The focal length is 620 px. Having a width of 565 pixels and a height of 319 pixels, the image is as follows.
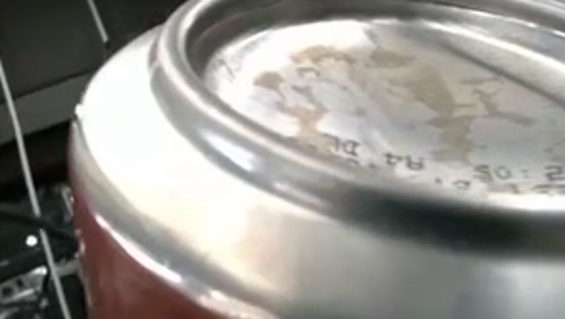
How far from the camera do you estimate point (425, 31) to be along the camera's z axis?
9.1 cm

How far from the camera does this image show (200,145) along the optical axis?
0.061m

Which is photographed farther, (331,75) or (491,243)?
(331,75)

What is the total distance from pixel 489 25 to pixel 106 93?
0.054m

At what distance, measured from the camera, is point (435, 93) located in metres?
0.081

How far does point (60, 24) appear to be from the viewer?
179.29 inches

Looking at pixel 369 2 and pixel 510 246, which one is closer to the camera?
pixel 510 246

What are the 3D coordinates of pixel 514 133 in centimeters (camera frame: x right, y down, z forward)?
(2.7, -0.3, 7.5)

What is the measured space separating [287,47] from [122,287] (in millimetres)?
40

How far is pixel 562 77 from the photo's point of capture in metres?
0.085

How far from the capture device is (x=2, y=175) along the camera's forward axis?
4.250 m

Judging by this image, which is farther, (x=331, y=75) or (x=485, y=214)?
(x=331, y=75)

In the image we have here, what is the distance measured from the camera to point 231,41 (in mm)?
81

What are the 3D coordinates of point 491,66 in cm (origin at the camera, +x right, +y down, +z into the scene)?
(2.8, -1.2, 8.6)

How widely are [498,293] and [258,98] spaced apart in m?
0.034

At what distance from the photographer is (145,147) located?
62 mm

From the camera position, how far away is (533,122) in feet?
0.254

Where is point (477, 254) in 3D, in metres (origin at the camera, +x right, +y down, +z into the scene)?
(0.017, 0.008, 0.054)

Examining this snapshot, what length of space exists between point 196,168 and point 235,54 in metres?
0.024
